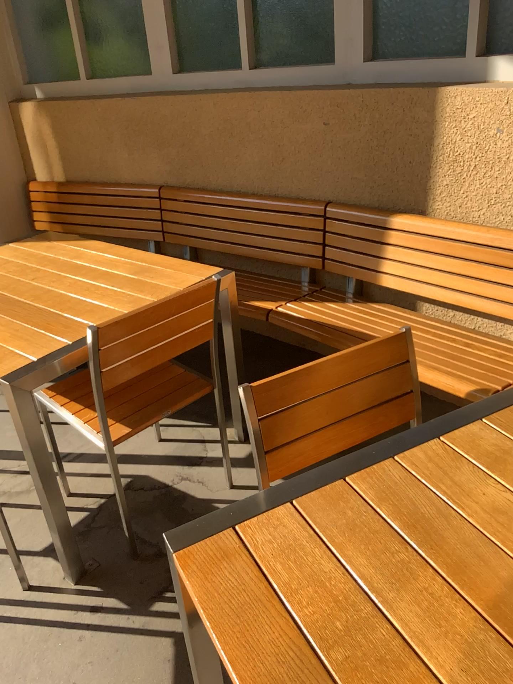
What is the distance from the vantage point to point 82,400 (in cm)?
196

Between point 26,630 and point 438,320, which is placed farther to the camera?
point 438,320

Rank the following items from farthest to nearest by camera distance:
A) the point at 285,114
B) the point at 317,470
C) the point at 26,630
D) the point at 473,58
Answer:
the point at 285,114, the point at 473,58, the point at 26,630, the point at 317,470

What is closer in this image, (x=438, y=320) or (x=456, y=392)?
(x=456, y=392)

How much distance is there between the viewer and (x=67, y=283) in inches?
81.1

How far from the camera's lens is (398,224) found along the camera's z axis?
2273mm

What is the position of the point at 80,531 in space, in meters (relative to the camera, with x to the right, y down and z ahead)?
(-0.61, 0.66, 1.98)

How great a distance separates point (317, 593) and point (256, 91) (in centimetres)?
236

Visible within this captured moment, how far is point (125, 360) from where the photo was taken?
160cm

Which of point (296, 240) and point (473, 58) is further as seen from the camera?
point (296, 240)

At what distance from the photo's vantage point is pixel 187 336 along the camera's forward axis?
1749 mm

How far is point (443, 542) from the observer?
90 cm

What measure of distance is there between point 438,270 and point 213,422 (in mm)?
1159

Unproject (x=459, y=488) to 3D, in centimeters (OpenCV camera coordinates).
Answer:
(35, 26, 100)

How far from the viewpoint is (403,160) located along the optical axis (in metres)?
2.26

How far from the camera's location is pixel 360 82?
7.59 ft

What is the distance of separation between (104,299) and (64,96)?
1.94 meters

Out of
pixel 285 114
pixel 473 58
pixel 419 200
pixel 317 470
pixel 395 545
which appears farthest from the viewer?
pixel 285 114

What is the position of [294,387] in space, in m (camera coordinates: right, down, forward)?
(0.08, 0.10, 1.18)

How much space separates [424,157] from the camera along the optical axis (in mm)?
2188

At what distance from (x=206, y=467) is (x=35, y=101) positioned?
8.18 feet

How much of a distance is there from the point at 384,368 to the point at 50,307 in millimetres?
1131

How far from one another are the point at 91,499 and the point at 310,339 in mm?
1090
